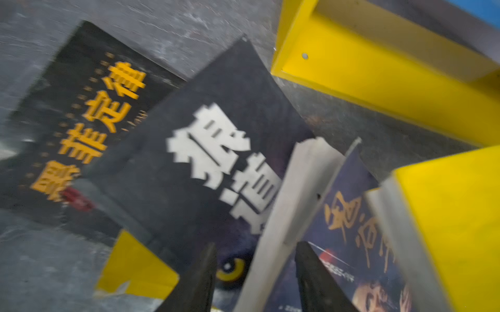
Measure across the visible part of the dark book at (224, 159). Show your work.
True size ≈ 14.4 cm
Edges: (150, 249), (281, 91)
Size in pixels = sqrt((281 - 150)^2 + (249 - 91)^2) = 205 px
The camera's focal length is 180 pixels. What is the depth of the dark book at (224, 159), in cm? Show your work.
Depth = focal length * true size / size in pixels = 180 * 14.4 / 205 = 12.6 cm
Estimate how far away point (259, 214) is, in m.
0.139
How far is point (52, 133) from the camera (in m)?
0.138
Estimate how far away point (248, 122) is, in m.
0.140
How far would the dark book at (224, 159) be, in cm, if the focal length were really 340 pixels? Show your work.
Depth = focal length * true size / size in pixels = 340 * 14.4 / 205 = 23.9 cm
